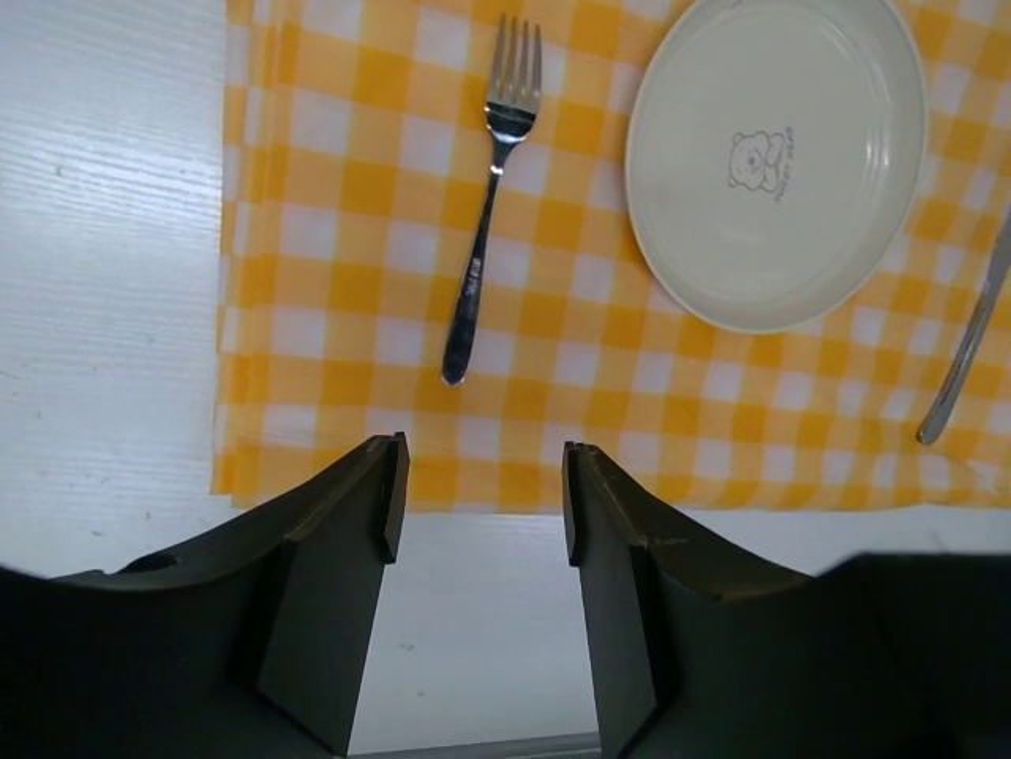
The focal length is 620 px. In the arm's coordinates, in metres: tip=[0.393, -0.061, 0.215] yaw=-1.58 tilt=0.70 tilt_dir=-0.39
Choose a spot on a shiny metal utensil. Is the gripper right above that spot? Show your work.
Shiny metal utensil: at (928, 434)
Where the gripper would land: (387, 334)
Error right in the picture ≈ 0.389 m
Error up in the picture ≈ -0.088 m
Picture right, in the arm's axes = (cos(yaw), sin(yaw)) = (cos(-1.58), sin(-1.58)) = (-0.009, -1.000)
Picture up, in the arm's axes = (-sin(yaw), cos(yaw)) = (1.000, -0.009)
Move = error right * picture right + error up * picture up = 0.389 * (-0.009, -1.000) + (-0.088) * (1.000, -0.009) = (-0.092, -0.388) m
Goal = tip + move = (0.393, -0.061) + (-0.092, -0.388) = (0.301, -0.449) m
Distance to move = sqrt((-0.092)^2 + (-0.388)^2) = 0.399 m
Lined up (within 0.02 m)? 0.399 >= 0.02, so no
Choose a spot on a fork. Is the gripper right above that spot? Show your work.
Fork: at (511, 103)
Where the gripper would land: (387, 334)
Error right in the picture ≈ 0.064 m
Error up in the picture ≈ 0.115 m
Picture right, in the arm's axes = (cos(yaw), sin(yaw)) = (cos(-1.58), sin(-1.58)) = (-0.009, -1.000)
Picture up, in the arm's axes = (-sin(yaw), cos(yaw)) = (1.000, -0.009)
Move = error right * picture right + error up * picture up = 0.064 * (-0.009, -1.000) + 0.115 * (1.000, -0.009) = (0.114, -0.065) m
Goal = tip + move = (0.393, -0.061) + (0.114, -0.065) = (0.507, -0.126) m
Distance to move = sqrt(0.114^2 + (-0.065)^2) = 0.131 m
Lined up (within 0.02 m)? 0.131 >= 0.02, so no
